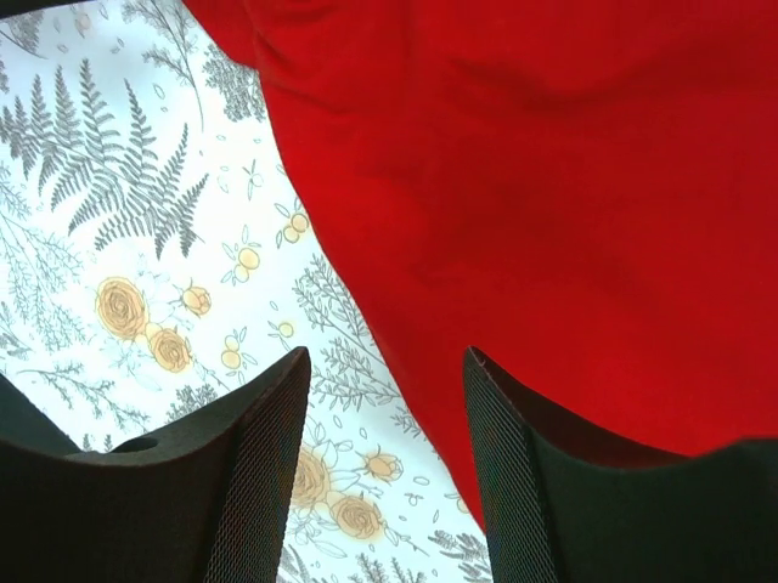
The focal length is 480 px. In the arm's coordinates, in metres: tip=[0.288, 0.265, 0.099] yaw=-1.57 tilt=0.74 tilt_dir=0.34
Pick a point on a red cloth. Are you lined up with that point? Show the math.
Red cloth: at (536, 182)
Spot straight below the gripper: (435, 309)
Offset right in the image ≈ 0.042 m
Offset up in the image ≈ 0.057 m
Image right, in the arm's axes = (cos(yaw), sin(yaw)) = (cos(-1.57), sin(-1.57)) = (0.001, -1.000)
Image up, in the arm's axes = (-sin(yaw), cos(yaw)) = (1.000, 0.001)
Move = offset right × image right + offset up × image up = 0.042 × (0.001, -1.000) + 0.057 × (1.000, 0.001) = (0.057, -0.042) m
Target = tip + move = (0.288, 0.265) + (0.057, -0.042) = (0.345, 0.223) m
Length of the move = √(0.057² + (-0.042)²) = 0.071 m
Lined up (within 0.02 m)? 0.071 ≥ 0.02, so no
